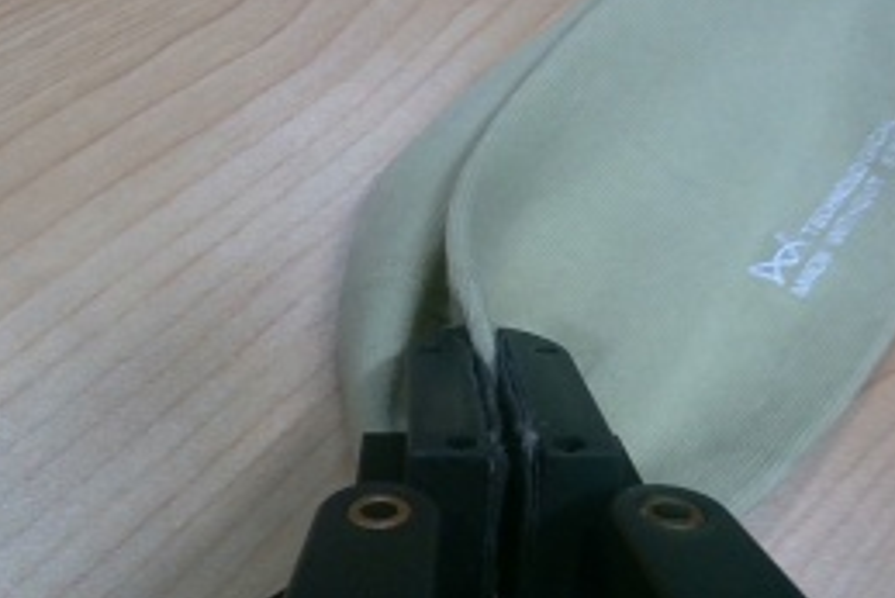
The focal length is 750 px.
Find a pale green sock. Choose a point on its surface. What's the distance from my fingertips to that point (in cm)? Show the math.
Where the fingertips would meet: at (479, 413), depth ≈ 11.2 cm
Pale green sock: at (703, 184), depth ≈ 12.2 cm
Forward = object depth − fingertip depth = 12.2 − 11.2 = 1.0 cm
Right of the fingertips ≈ 3.8 cm
Down from the fingertips ≈ -3.7 cm
Total distance = √(forward² + right² + down²) = √(1.0² + 3.8² + (-3.7)²) = 5.4 cm
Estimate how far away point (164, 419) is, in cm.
11.0
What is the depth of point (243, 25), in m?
0.141
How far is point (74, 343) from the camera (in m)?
0.113
